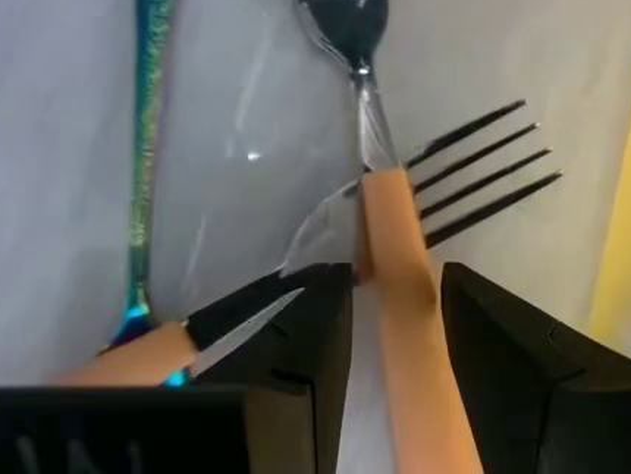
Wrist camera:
Prompt: fingers to the orange handle at (395, 291) how far
In millimeters, please.
Response: 4 mm

